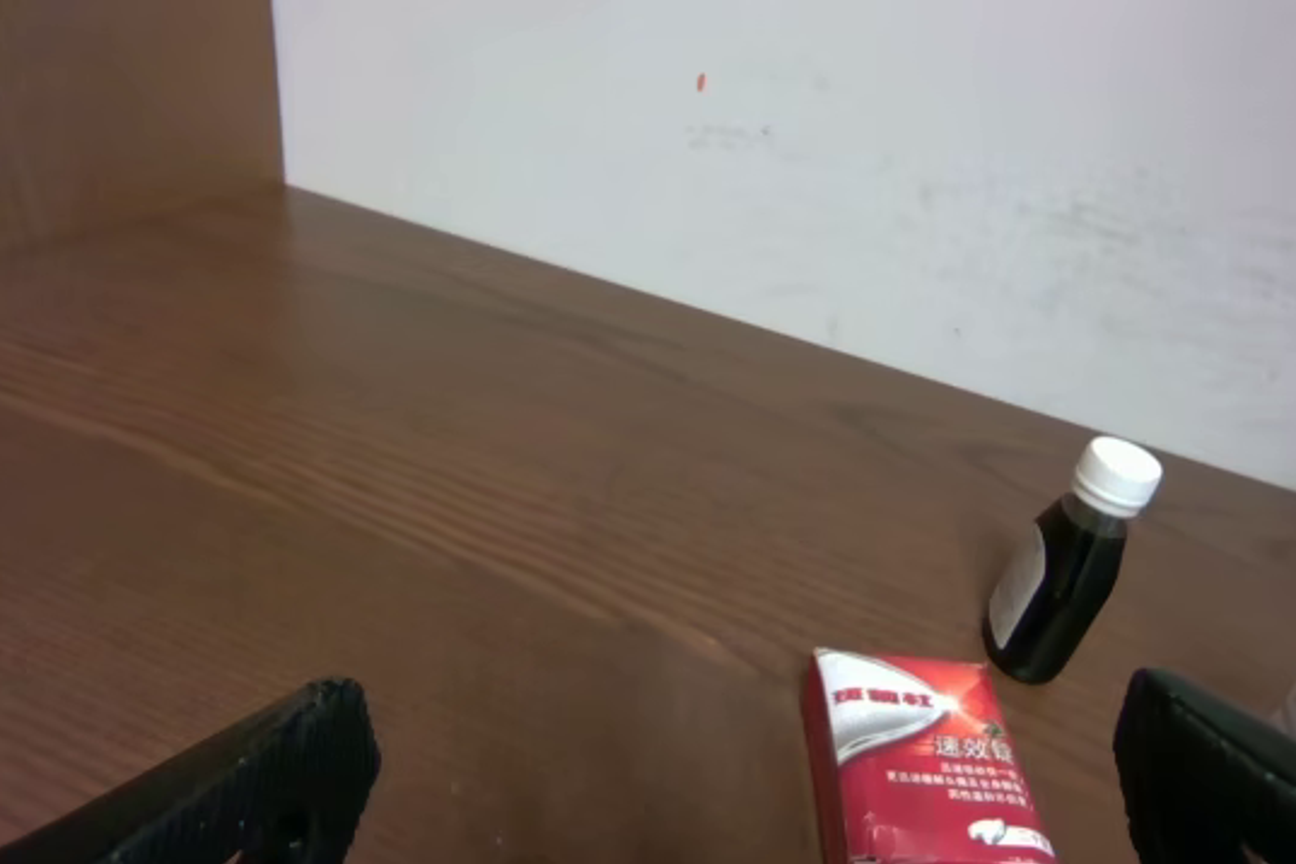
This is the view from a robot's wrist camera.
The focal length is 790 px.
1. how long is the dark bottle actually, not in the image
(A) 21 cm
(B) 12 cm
B
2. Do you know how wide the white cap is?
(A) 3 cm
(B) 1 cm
A
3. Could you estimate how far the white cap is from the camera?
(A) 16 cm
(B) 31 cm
B
